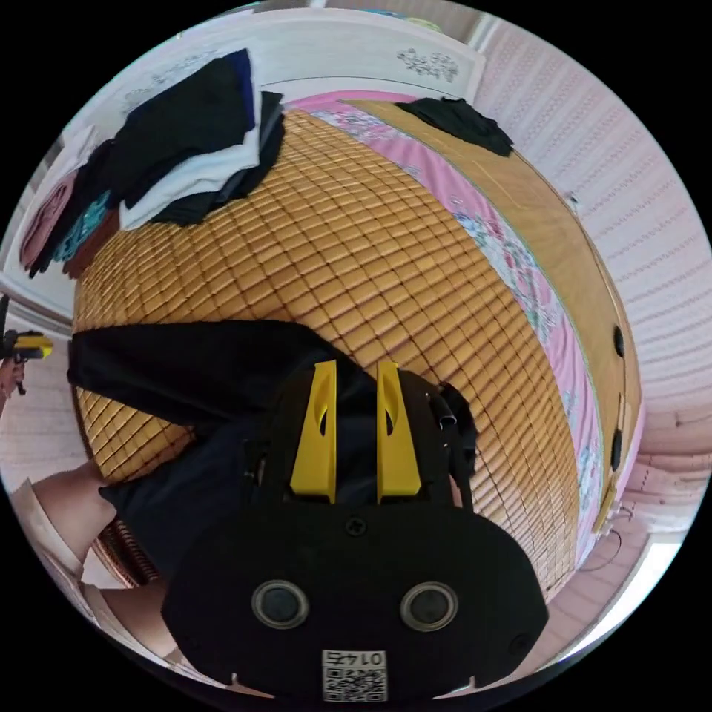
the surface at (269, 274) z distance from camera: 9.8in.
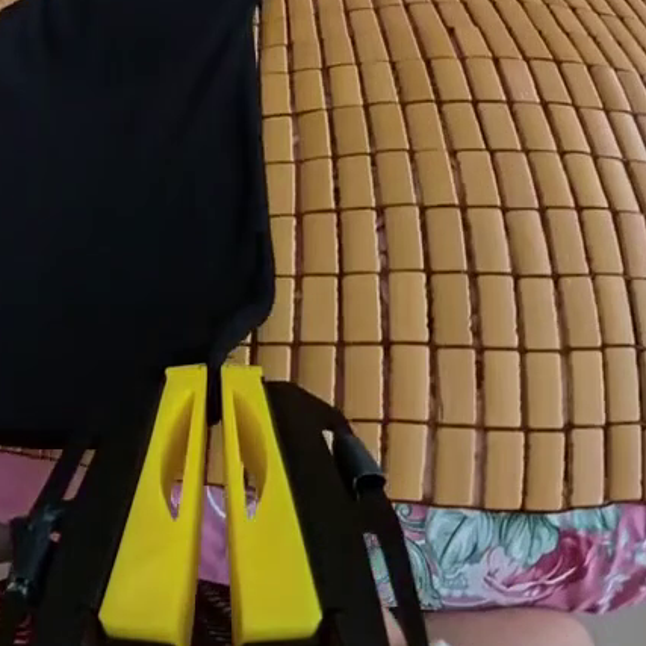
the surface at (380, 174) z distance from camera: 10.9in.
